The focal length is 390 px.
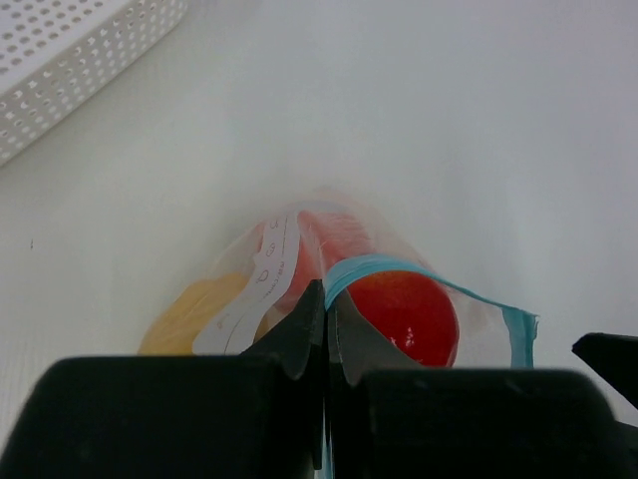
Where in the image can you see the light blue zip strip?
(384, 267)

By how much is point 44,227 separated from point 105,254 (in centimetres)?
4.7

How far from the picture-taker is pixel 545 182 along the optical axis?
0.389 meters

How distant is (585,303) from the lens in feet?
1.190

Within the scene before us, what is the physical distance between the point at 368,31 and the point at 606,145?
0.287 m

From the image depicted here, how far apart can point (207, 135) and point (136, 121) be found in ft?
0.188

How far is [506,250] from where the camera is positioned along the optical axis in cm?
35.8

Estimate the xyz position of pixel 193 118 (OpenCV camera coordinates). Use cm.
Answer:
(-10.9, -10.2, 32.6)

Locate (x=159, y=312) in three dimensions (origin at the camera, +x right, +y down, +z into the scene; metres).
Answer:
(-0.120, 0.053, 0.282)

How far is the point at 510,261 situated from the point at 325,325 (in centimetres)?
30.8

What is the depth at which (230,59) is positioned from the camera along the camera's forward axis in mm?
348

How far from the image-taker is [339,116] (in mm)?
356

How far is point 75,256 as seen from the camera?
0.280 metres

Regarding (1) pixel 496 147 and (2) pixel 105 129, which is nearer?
(2) pixel 105 129

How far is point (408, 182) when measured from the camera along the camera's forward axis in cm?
35.4

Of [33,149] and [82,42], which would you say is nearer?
[82,42]

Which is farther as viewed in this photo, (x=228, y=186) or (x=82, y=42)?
(x=228, y=186)

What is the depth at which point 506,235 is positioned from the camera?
36.3 centimetres
